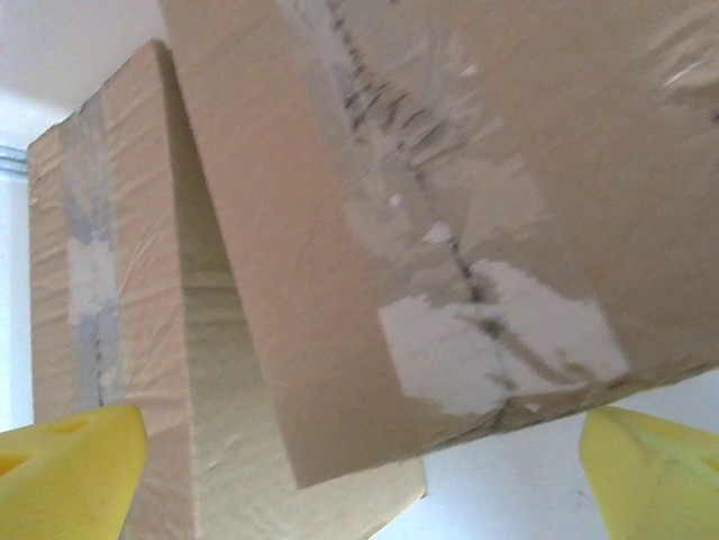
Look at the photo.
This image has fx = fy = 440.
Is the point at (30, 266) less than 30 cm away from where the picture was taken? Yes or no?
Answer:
yes
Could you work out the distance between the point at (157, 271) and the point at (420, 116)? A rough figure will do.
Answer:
12 cm
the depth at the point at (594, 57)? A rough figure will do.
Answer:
8 cm
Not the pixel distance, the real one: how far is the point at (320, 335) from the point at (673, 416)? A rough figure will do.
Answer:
19 cm
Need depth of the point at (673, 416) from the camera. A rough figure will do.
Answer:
20 cm
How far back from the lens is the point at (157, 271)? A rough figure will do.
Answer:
17 cm
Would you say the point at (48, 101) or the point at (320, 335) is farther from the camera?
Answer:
the point at (48, 101)
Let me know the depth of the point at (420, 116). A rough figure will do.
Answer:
10 cm
